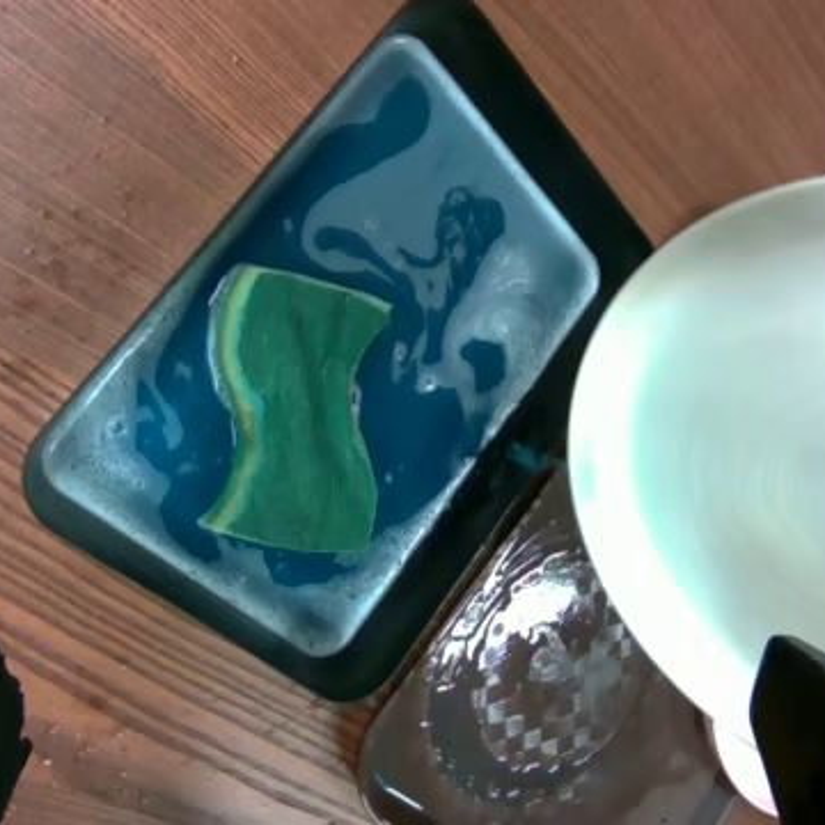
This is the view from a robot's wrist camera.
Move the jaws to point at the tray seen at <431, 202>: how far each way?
Right 23 millimeters; up 6 millimeters.
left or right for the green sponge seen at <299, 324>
Left.
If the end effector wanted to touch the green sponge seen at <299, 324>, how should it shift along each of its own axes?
Left 37 millimeters; down 37 millimeters; forward 240 millimeters.
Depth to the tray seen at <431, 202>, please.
354 millimeters.
